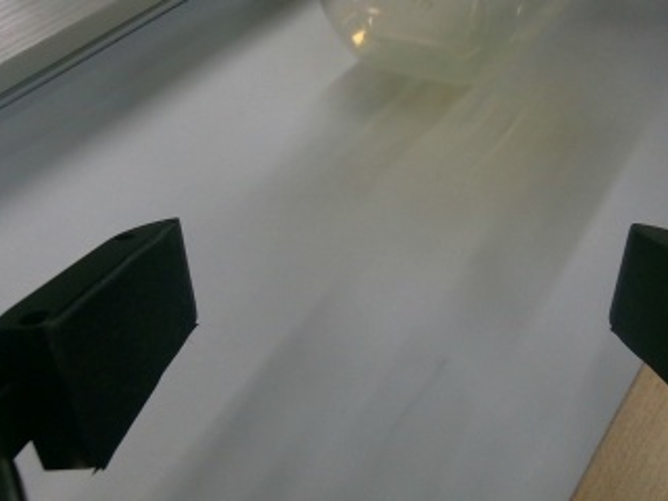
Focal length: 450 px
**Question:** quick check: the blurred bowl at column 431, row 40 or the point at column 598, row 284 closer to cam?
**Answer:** The point at column 598, row 284

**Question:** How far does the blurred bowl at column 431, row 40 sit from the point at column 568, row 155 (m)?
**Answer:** About 0.082 metres

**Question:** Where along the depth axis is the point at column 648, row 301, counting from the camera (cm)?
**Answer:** About 7.8 centimetres

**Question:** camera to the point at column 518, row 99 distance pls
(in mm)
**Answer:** About 180 millimetres

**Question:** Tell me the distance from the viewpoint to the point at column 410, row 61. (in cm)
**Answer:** About 19.4 centimetres

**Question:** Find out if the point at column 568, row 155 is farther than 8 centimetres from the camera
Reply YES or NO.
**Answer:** YES

